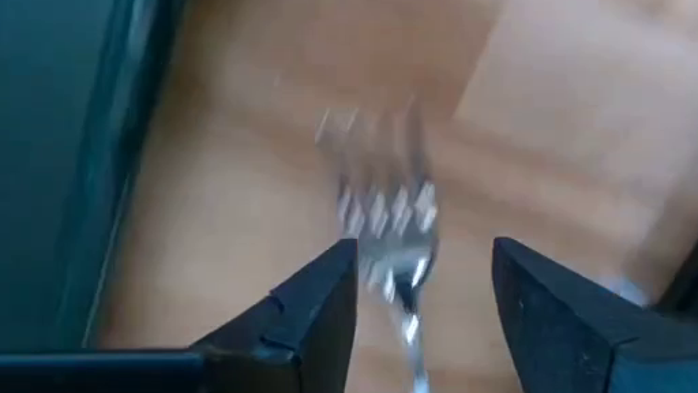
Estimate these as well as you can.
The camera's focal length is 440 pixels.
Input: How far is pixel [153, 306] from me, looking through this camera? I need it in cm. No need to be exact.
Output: 14 cm
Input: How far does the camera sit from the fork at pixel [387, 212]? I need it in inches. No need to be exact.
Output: 5 in
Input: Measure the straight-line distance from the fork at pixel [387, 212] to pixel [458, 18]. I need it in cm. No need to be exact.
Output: 5 cm
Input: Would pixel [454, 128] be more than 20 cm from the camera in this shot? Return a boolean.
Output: false
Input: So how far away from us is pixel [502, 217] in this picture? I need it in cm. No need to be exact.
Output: 12 cm
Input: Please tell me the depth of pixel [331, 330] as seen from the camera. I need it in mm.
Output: 78 mm
